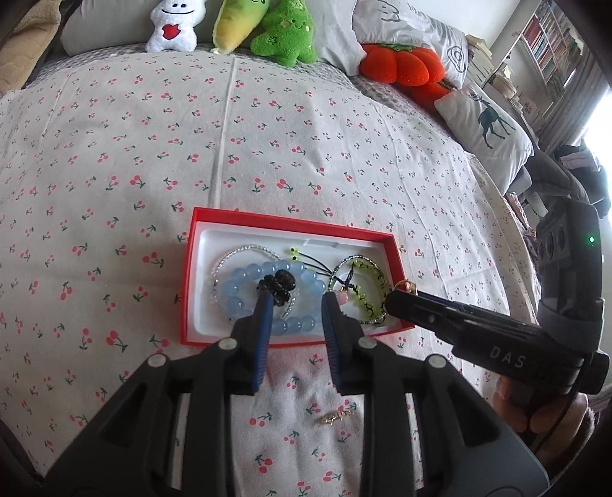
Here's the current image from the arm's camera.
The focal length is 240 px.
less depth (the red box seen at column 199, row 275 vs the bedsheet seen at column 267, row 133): The red box
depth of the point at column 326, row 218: 26 cm
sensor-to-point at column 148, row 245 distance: 17 cm
